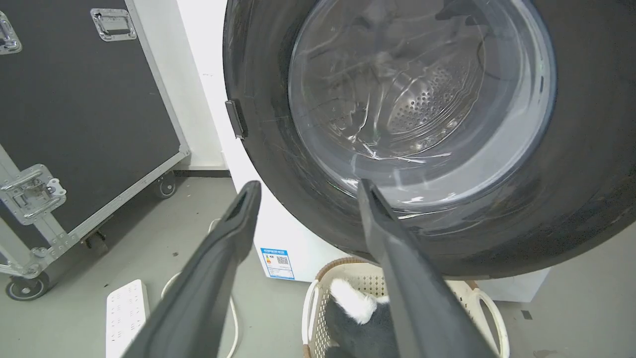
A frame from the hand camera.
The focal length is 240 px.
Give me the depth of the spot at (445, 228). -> Roughly 37.8 cm
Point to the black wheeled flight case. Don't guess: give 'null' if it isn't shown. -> (85, 115)
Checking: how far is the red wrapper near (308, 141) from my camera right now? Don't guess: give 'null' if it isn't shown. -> null
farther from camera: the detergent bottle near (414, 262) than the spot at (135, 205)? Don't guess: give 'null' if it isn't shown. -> null
